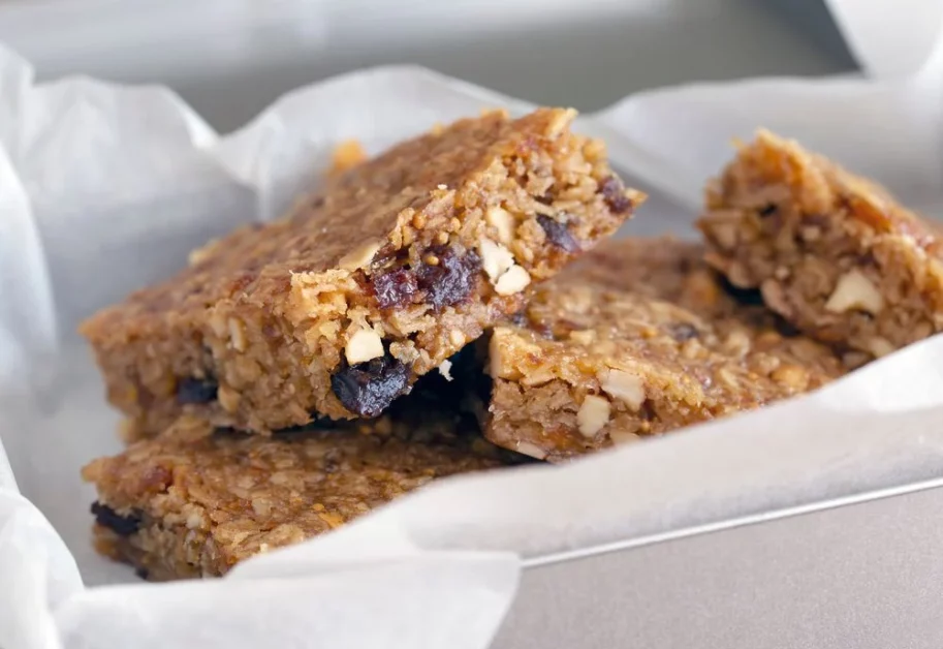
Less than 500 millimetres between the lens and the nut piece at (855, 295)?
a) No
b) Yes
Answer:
b
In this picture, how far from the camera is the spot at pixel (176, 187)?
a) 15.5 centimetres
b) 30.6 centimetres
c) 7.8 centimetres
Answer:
b
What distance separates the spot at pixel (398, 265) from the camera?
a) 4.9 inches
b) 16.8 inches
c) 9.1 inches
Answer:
c
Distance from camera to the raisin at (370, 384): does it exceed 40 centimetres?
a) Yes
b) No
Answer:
b
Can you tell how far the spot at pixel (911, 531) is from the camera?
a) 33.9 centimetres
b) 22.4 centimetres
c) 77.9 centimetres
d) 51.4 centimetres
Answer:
b
